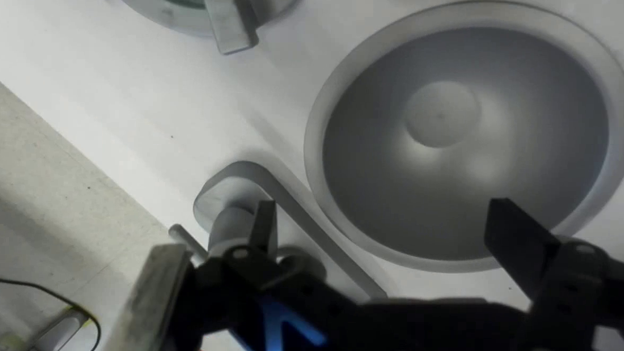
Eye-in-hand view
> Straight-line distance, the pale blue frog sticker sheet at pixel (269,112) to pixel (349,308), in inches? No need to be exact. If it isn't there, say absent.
absent
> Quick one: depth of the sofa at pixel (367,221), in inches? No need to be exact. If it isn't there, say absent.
absent
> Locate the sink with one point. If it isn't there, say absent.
(441,195)
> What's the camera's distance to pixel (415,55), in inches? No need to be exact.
8 inches
